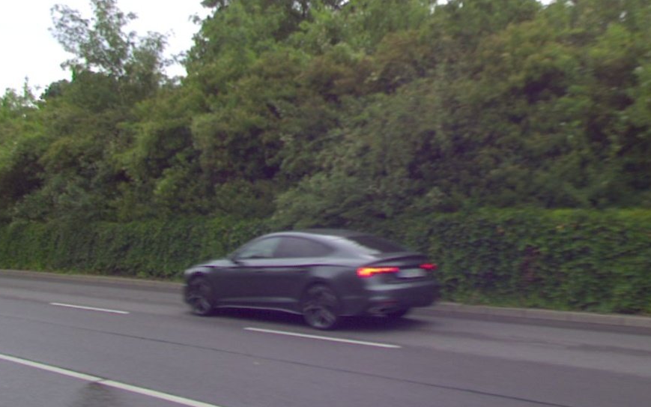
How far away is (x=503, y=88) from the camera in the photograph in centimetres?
1325

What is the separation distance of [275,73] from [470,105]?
6650 millimetres

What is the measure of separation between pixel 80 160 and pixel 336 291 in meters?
16.1

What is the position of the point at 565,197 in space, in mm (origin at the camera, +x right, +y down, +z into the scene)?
(3896, -93, 11934)

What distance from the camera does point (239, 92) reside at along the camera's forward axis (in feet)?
64.9

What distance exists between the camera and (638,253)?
10759 millimetres

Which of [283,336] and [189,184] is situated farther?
[189,184]

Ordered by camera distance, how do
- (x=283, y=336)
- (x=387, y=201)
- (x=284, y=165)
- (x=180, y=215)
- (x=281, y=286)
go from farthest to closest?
1. (x=180, y=215)
2. (x=284, y=165)
3. (x=387, y=201)
4. (x=281, y=286)
5. (x=283, y=336)

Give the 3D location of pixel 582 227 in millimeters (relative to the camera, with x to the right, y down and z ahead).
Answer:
(4023, 363, 11489)

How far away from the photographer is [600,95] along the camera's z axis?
12.4 meters

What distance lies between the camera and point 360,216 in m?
14.5

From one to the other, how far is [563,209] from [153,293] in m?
9.98

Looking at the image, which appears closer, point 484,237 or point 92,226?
point 484,237

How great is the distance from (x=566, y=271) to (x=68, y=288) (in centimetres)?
1344

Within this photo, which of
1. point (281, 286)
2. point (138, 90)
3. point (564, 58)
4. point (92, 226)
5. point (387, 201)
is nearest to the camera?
point (281, 286)

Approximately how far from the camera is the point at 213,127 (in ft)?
60.9

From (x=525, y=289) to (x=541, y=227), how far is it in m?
1.00

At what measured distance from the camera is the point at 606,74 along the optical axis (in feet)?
43.5

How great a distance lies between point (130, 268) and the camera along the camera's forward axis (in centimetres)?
1999

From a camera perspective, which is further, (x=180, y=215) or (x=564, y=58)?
(x=180, y=215)

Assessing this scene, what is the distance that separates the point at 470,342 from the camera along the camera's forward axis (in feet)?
30.8

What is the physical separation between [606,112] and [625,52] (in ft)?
3.25

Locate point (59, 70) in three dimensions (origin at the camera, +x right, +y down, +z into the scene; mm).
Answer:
(-9320, -4545, 26917)
